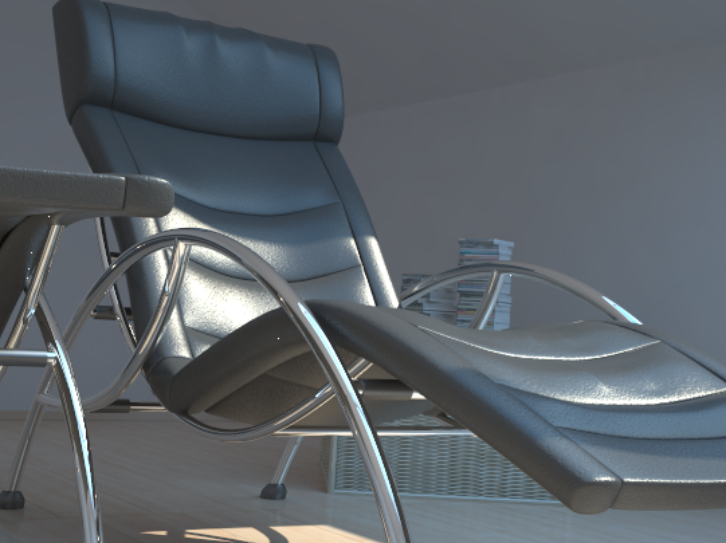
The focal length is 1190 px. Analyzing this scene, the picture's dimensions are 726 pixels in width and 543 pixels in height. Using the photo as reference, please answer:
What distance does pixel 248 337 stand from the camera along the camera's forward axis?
2.01 metres

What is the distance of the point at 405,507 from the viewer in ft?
10.9

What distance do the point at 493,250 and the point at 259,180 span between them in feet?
3.46

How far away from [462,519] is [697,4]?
1852mm

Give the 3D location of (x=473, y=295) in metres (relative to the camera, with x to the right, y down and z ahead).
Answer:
(0.35, 0.08, 3.75)

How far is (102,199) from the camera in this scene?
1524 millimetres

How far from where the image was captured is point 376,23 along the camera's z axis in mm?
4926

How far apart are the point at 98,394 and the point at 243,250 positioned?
648 mm

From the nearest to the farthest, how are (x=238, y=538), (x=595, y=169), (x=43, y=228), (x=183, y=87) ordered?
(x=43, y=228)
(x=238, y=538)
(x=183, y=87)
(x=595, y=169)

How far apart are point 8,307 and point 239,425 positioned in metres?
3.32

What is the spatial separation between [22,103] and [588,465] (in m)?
4.17

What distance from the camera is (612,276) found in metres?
4.31

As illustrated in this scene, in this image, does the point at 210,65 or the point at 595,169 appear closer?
the point at 210,65

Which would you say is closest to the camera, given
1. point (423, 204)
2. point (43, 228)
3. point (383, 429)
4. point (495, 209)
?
point (43, 228)

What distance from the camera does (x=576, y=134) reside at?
4527mm

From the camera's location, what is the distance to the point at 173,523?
9.33ft

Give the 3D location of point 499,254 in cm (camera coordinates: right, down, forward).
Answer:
(43, -5, 373)

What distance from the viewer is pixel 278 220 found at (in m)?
2.85

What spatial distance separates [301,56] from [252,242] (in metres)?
0.61

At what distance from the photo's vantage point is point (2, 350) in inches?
79.8

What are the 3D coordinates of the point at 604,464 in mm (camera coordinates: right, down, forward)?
(303, 242, 1483)

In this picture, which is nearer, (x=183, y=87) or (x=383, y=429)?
(x=383, y=429)
